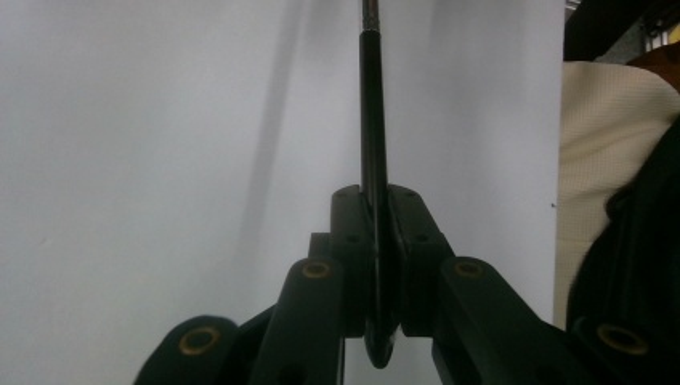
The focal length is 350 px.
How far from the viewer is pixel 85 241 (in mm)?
140

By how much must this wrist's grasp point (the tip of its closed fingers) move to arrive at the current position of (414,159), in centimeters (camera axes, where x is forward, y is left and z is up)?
(5.8, -2.7, 2.4)

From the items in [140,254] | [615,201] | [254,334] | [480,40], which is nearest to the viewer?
[254,334]

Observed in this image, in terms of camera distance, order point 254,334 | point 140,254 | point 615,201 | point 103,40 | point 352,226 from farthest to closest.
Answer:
point 615,201, point 103,40, point 140,254, point 352,226, point 254,334

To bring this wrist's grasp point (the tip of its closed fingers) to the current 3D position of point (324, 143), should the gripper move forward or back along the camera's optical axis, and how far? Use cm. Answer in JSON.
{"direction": "forward", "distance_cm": 5.4}

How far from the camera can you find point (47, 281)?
135 millimetres

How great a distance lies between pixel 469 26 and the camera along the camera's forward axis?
7.85 inches

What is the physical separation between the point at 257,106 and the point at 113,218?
79 millimetres

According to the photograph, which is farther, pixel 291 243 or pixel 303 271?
pixel 291 243

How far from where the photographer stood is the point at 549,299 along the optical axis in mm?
162

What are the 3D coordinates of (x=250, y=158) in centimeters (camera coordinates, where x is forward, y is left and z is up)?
(16.0, 4.1, 1.6)

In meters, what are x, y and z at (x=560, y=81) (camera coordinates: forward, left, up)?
(0.197, -0.126, 0.064)

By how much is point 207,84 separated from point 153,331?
0.365ft

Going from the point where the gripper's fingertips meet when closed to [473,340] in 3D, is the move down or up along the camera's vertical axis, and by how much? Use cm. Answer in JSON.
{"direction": "down", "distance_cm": 1.7}

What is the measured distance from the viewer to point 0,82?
15.2 centimetres

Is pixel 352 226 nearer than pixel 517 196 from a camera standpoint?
Yes

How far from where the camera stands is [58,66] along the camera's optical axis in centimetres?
15.8

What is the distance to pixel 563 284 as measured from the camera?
240 millimetres

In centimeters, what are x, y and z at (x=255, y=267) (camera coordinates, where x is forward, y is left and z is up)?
(14.8, 3.6, -3.1)

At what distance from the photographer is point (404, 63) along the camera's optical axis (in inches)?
7.32

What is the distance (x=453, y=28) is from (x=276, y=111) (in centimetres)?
11.4

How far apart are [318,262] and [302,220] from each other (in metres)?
0.083

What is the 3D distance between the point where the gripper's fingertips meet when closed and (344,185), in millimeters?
52

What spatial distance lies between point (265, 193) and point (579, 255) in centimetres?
22.3

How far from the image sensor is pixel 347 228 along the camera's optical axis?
0.087 meters

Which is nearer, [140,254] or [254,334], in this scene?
[254,334]

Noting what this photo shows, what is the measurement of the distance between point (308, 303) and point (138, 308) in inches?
4.28
